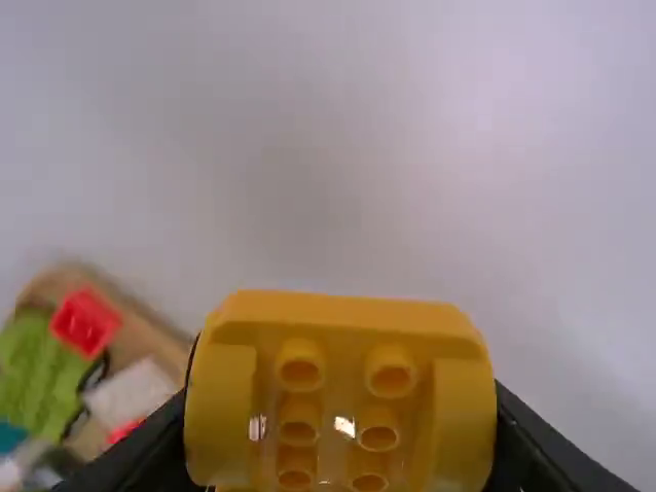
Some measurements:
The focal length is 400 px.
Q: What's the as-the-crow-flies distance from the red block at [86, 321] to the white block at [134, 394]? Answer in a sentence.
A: Taking depth into account, the red block at [86, 321] and the white block at [134, 394] are 2.5 inches apart.
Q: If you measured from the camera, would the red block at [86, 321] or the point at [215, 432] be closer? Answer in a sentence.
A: When the red block at [86, 321] and the point at [215, 432] are compared by distance to the camera, the closer is the point at [215, 432].
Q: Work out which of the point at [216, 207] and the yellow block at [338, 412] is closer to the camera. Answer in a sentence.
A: Checking the point at [216, 207] against the yellow block at [338, 412], the one with less depth is the yellow block at [338, 412].
